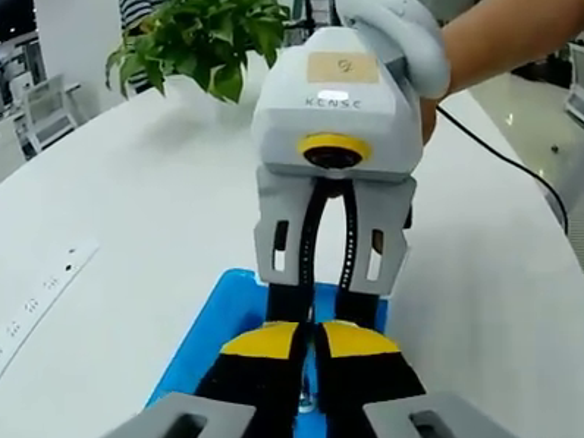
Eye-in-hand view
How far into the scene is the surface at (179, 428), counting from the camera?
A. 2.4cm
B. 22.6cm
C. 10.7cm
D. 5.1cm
D. 5.1cm
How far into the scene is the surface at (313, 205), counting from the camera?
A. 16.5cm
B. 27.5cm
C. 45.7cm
A. 16.5cm
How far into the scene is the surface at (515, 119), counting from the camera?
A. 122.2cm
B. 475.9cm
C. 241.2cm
C. 241.2cm
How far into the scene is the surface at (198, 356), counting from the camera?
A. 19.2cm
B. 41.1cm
A. 19.2cm
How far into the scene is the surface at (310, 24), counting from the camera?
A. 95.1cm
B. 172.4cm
B. 172.4cm
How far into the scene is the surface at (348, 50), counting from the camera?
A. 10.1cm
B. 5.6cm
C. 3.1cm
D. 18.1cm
A. 10.1cm
